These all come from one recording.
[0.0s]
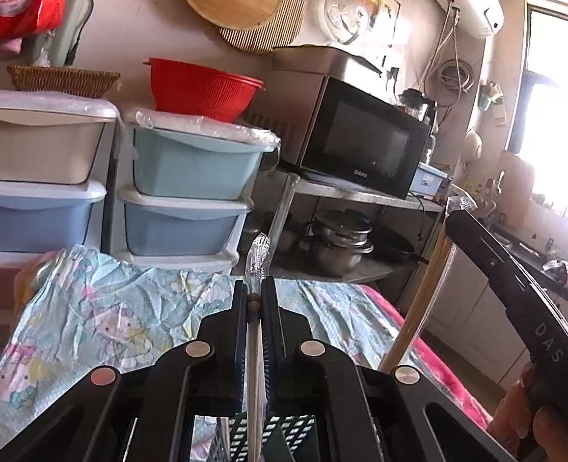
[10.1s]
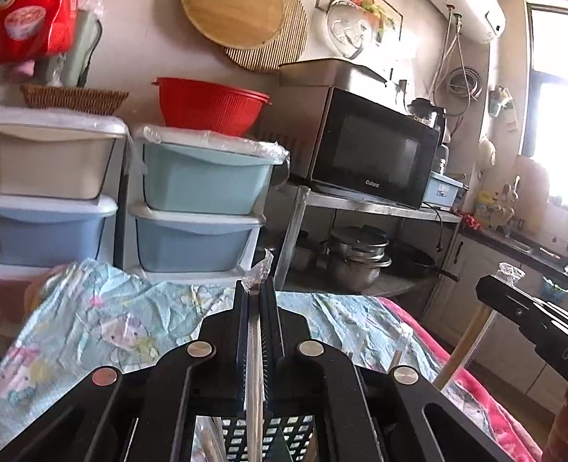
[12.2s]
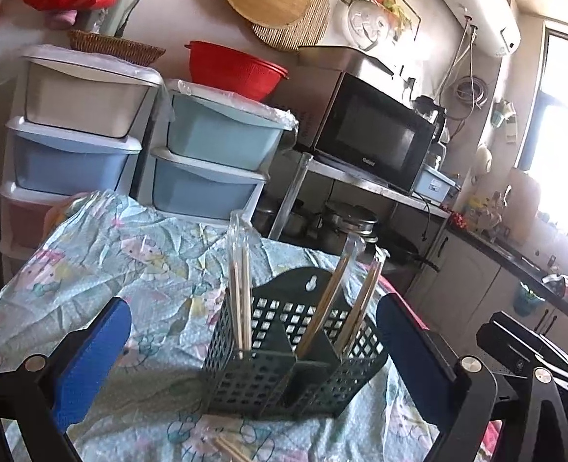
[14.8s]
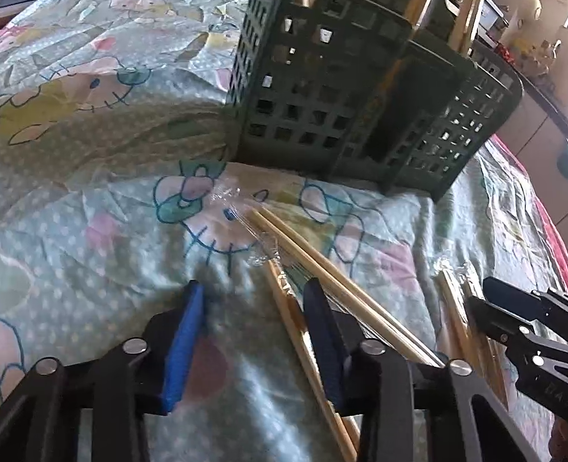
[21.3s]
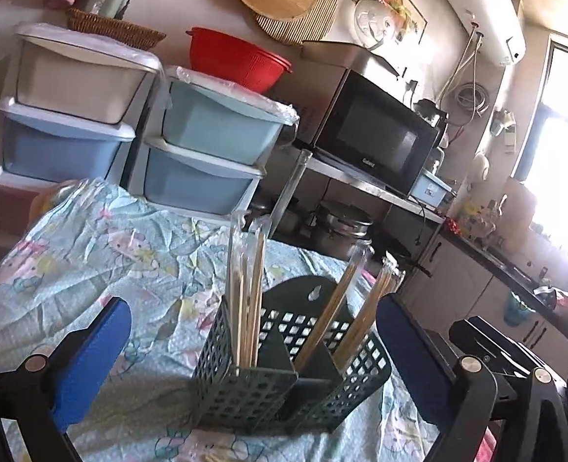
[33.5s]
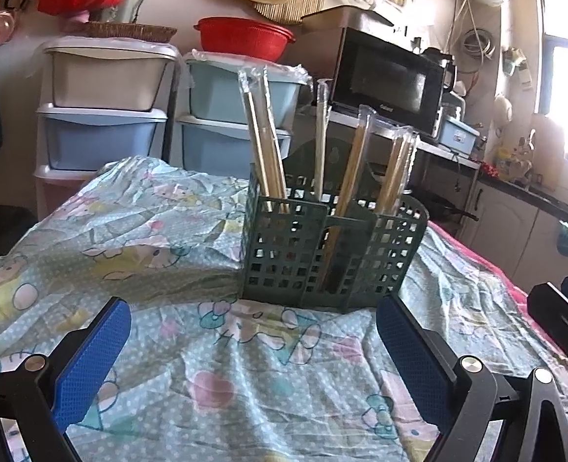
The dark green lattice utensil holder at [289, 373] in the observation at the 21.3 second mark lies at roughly 0.7 feet from the camera.
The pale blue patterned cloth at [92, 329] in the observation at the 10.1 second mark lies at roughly 1.2 feet from the camera.
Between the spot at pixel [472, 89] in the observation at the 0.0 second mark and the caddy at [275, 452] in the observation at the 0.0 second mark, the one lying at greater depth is the spot at pixel [472, 89] in the observation at the 0.0 second mark.
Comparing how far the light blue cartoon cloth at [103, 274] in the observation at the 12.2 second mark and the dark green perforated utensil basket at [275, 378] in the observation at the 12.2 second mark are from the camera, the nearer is the dark green perforated utensil basket.
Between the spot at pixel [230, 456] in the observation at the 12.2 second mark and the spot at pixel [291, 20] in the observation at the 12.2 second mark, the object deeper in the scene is the spot at pixel [291, 20] in the observation at the 12.2 second mark.
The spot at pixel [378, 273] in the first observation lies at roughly 4.4 feet from the camera.
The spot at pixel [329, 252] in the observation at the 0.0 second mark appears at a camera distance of 3.6 feet.
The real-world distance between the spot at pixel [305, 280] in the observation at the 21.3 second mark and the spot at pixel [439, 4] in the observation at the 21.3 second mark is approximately 6.3 feet.
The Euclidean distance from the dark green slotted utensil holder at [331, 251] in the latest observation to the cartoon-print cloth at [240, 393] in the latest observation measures 0.5 feet.
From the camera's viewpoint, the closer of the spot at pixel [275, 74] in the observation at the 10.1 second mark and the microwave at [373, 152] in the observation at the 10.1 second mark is the microwave at [373, 152] in the observation at the 10.1 second mark.
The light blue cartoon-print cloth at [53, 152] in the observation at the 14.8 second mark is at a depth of 0.4 feet.
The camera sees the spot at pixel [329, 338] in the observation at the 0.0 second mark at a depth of 1.8 feet.
